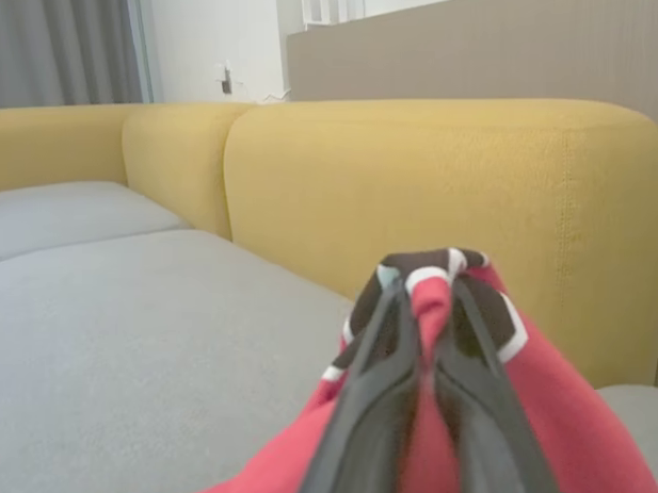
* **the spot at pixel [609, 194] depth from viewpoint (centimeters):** 60.1
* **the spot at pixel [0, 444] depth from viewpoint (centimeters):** 60.0
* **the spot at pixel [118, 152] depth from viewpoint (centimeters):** 249.4
